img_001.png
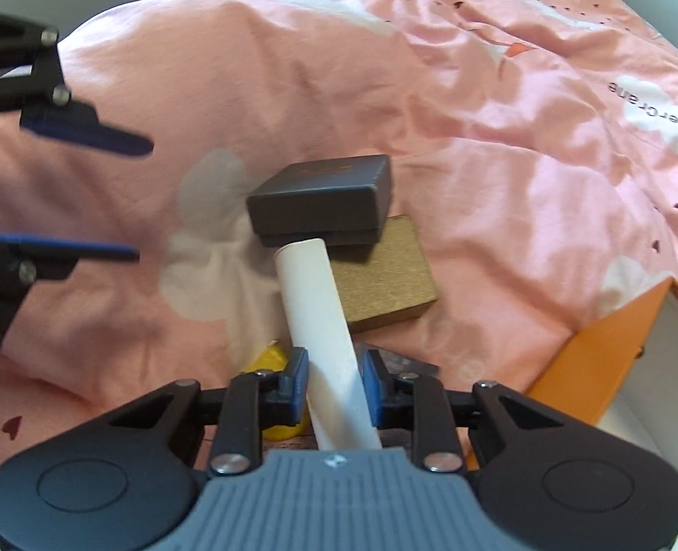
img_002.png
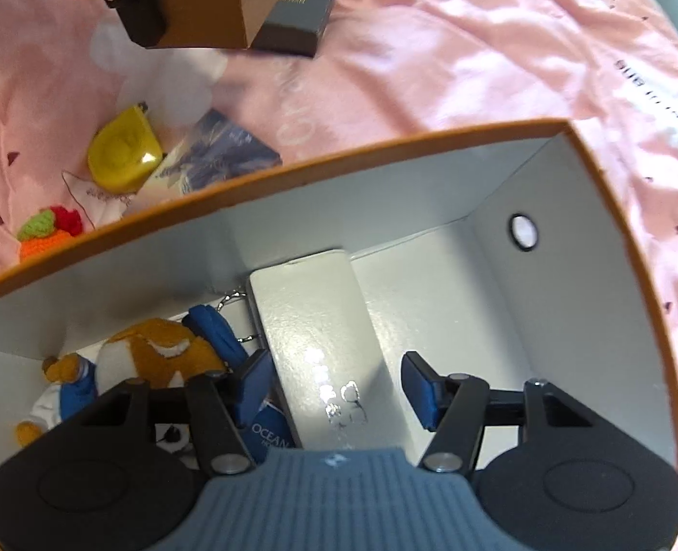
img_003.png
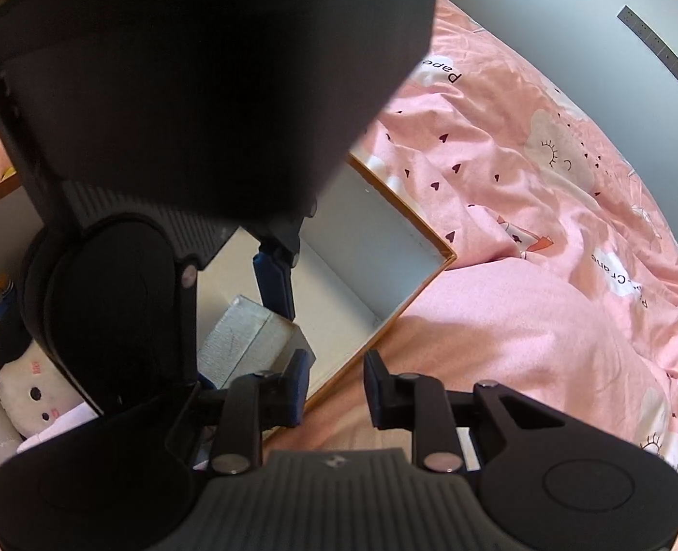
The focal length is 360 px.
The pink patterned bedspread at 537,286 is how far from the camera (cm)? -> approx. 28.8 cm
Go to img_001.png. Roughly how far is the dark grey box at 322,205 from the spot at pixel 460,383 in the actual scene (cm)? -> approx. 13.7 cm
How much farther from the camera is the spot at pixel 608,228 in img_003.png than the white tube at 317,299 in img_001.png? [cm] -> 35.9 cm
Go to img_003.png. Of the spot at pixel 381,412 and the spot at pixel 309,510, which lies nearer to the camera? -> the spot at pixel 309,510
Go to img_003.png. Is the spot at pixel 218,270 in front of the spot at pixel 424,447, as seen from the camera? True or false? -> false
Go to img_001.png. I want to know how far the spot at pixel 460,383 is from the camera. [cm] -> approx. 20.9 cm
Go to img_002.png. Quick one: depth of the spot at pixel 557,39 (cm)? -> approx. 29.1 cm
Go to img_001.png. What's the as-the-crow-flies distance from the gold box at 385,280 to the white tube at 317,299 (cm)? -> approx. 7.3 cm
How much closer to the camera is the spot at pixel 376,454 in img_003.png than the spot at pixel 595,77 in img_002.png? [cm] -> 23.3 cm
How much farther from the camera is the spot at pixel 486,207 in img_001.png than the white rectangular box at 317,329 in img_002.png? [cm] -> 8.1 cm
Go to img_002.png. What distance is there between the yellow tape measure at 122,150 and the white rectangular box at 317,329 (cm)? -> approx. 15.2 cm
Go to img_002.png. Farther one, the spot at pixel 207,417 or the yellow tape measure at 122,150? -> the yellow tape measure at 122,150
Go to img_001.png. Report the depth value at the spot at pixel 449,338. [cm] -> approx. 22.0 cm
